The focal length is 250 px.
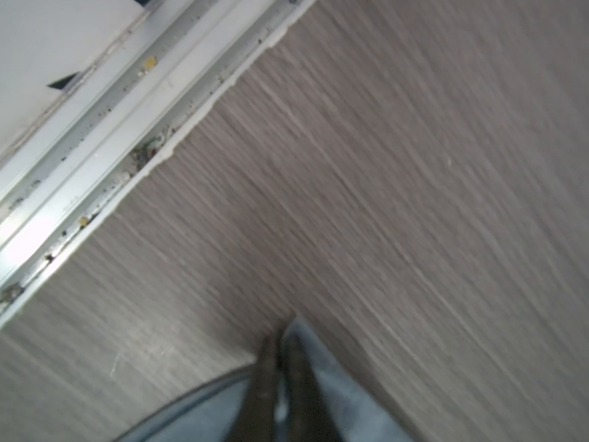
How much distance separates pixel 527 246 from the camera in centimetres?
11.3

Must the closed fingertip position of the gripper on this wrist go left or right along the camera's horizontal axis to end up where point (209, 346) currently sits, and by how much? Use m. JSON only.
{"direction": "left", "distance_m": 0.026}

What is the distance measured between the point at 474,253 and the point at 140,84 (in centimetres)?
18.0

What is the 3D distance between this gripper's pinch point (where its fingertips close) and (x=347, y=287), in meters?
0.036

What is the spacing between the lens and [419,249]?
104 millimetres

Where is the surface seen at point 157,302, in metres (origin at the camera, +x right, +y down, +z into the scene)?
(-0.050, 0.028, 0.089)

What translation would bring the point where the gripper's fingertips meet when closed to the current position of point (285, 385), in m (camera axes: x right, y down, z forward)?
(0.003, 0.009, -0.002)

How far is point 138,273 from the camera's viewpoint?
86mm

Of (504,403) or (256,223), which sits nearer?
(256,223)

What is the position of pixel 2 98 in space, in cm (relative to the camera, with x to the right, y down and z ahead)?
(-13.4, -5.2, 10.3)

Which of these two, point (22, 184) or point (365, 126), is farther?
point (22, 184)

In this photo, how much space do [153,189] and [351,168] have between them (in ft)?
0.238

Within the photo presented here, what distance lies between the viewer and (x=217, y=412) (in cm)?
9.5

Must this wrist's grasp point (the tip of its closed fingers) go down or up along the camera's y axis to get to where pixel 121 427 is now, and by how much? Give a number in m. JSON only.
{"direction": "down", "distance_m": 0.026}

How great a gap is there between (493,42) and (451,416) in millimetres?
147

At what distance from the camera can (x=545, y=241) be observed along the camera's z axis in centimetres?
11.4

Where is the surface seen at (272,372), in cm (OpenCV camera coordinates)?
(-0.7, 4.2, 7.5)

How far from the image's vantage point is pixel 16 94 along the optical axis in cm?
10.6

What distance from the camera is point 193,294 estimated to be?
9.1 centimetres

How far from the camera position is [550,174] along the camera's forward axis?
111mm

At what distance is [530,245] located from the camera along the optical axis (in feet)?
0.372

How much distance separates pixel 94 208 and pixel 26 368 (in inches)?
2.31

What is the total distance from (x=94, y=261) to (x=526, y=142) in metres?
0.173

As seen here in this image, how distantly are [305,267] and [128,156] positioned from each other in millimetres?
90

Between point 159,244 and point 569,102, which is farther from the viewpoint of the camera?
point 569,102
